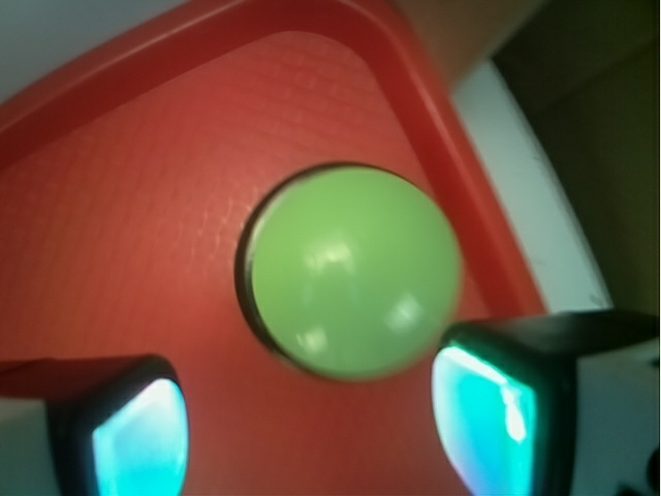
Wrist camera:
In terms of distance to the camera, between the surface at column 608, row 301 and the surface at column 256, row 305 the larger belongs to the surface at column 608, row 301.
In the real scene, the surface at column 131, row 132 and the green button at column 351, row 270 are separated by 10.8 cm, point to point.
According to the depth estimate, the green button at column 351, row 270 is 11.2 cm from the camera.
